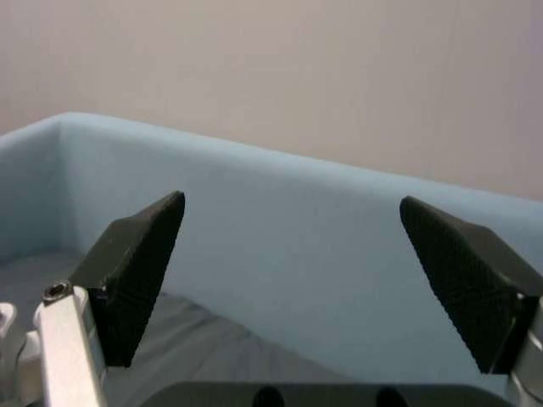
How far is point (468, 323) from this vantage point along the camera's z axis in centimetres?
8.9

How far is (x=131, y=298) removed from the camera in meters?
0.08

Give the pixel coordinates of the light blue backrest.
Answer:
(297,271)

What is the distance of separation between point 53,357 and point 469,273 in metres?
0.12

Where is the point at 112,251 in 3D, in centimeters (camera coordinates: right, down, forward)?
(-4.9, 1.1, 8.6)

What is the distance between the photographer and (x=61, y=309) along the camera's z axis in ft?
0.23

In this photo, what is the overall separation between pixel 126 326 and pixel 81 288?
15mm

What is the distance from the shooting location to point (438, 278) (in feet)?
0.34

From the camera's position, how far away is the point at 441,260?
10.0 cm

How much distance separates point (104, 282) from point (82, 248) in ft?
2.00

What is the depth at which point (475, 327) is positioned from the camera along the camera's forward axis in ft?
0.28

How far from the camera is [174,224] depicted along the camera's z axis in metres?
0.11

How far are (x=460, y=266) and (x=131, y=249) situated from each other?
10.7cm

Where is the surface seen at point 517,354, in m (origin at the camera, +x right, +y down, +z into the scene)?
(0.069, 0.031, 0.076)

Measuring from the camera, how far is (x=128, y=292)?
8.2 centimetres
